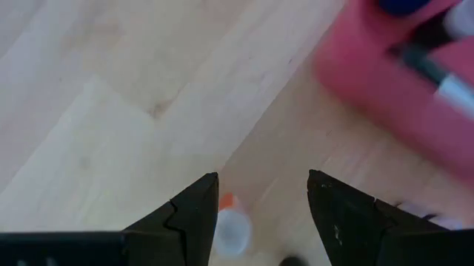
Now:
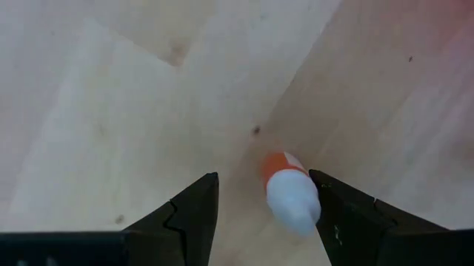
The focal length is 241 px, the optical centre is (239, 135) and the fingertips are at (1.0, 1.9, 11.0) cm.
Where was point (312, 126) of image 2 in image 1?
[259, 172]
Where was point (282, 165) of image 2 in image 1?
[230, 203]
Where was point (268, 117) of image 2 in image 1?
[226, 161]
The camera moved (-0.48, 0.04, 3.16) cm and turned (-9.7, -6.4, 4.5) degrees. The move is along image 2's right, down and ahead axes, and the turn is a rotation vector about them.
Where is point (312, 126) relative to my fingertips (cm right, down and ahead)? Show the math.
In image 1: (259, 172)
Lens distortion: small
Without the rotation = (259, 172) rotated by (9.7, 6.4, -4.5) degrees = (287, 128)
Parallax in x = 287 − 312 = -25 px
Pixels from centre = 287 − 239 = 48 px
Depth = (focal length × move right − pixels from centre × move ahead) ÷ parallax = (241 × (-0.48) − 48 × 3.16) ÷ (-25) = (-115.68 − 151.68) ÷ (-25) = -267.36 ÷ (-25) = 10.7 cm
Right of the camera = (x − centre x) × depth ÷ focal length = (312 − 239) × 10.7 ÷ 241 = 3.2 cm
Down from the camera = (y − centre y) × depth ÷ focal length = (126 − 135) × 10.7 ÷ 241 = -0.4 cm
From the fingertips = (right, down, depth) − fingertips = (3.2, -0.4, 10.7) − (1.0, 1.9, 11.0) = (2.2, -2.3, -0.3) cm
Is that point where the fingertips would close? no
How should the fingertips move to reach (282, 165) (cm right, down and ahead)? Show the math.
In image 1: (230, 203)
Lens distortion: small
Without the rotation = (230, 203) rotated by (9.7, 6.4, -4.5) degrees = (260, 160)
Parallax in x = 260 − 282 = -22 px
Pixels from centre = 260 − 239 = 21 px
Depth = (focal length × move right − pixels from centre × move ahead) ÷ parallax = (241 × (-0.48) − 21 × 3.16) ÷ (-22) = (-115.68 − 66.36) ÷ (-22) = -182.04 ÷ (-22) = 8.3 cm
Right of the camera = (x − centre x) × depth ÷ focal length = (282 − 239) × 8.3 ÷ 241 = 1.5 cm
Down from the camera = (y − centre y) × depth ÷ focal length = (165 − 135) × 8.3 ÷ 241 = 1.0 cm
From the fingertips = (right, down, depth) − fingertips = (1.5, 1.0, 8.3) − (1.0, 1.9, 11.0) = (0.5, -0.9, -2.7) cm
Is that point where the fingertips would close? maybe
